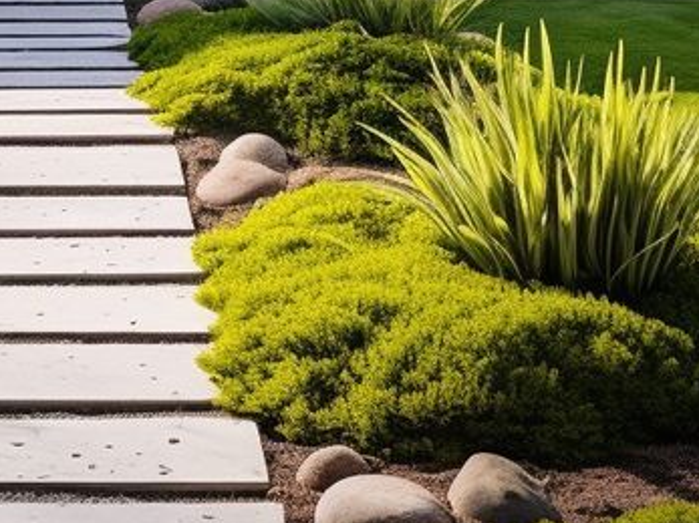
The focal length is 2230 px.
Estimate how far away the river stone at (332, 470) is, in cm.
495.3
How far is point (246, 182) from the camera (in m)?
7.402
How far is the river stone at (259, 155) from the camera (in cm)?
772.7
